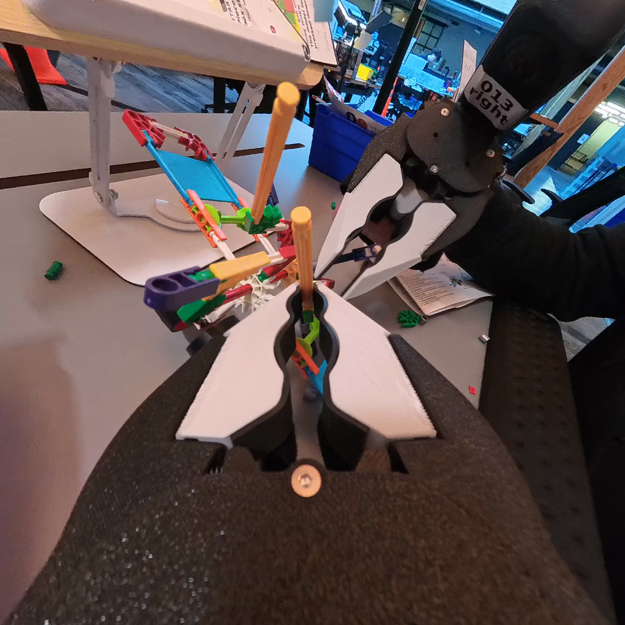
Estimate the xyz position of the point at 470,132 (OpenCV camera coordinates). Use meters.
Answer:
(0.112, -0.127, 0.185)

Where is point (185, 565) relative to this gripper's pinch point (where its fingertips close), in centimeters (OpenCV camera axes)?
(-2.0, 5.5, -11.1)

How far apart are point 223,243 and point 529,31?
0.182 metres

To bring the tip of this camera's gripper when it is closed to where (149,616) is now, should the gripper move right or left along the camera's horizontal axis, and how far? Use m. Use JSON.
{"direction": "left", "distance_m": 0.023}

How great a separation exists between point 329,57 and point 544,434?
0.457m

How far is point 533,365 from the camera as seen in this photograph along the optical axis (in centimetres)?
30.6

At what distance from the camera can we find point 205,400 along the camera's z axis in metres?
0.071

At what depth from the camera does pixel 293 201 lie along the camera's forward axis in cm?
42.9

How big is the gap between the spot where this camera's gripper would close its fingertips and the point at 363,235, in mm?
147

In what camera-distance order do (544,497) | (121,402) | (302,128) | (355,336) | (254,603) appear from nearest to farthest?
(254,603)
(355,336)
(121,402)
(544,497)
(302,128)

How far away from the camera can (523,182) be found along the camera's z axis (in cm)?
317.1

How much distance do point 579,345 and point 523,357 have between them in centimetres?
244.2

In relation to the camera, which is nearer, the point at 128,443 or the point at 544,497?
the point at 128,443

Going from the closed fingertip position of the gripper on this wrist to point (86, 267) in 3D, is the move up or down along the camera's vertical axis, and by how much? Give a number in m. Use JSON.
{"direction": "up", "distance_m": 0.024}

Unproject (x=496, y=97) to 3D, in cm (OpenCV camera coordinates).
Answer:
(11.3, -13.1, 16.1)

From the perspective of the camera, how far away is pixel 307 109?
3.281 metres

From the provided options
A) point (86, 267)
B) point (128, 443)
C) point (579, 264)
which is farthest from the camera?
point (579, 264)

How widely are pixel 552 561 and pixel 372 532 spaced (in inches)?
1.21

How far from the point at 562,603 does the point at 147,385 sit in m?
0.212

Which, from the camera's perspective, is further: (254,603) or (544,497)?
(544,497)

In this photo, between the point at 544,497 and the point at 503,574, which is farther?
the point at 544,497

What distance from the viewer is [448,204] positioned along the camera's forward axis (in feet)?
0.614

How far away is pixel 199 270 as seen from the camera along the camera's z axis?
4.49 inches

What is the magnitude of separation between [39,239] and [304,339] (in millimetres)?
263

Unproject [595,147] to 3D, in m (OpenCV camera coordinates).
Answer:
(4.859, -2.825, 4.502)

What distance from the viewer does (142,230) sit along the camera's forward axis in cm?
27.6

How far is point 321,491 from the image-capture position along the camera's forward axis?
0.164 feet
